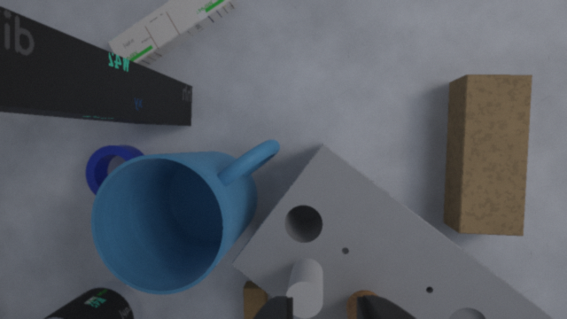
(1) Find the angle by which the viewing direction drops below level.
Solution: 83 degrees
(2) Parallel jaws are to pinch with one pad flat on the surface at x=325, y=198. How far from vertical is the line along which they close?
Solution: 0 degrees
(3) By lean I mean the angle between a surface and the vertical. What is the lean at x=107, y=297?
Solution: 0 degrees
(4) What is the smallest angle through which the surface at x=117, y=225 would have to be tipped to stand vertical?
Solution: 0 degrees
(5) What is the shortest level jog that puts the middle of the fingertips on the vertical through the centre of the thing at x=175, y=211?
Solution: 9 cm
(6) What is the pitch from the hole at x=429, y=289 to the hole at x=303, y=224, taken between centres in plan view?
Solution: 9 cm
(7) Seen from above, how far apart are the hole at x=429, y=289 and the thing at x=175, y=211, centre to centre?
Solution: 16 cm
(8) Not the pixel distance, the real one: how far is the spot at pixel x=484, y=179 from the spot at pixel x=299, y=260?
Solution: 14 cm
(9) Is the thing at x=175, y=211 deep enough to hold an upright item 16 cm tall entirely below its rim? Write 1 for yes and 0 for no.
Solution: 0
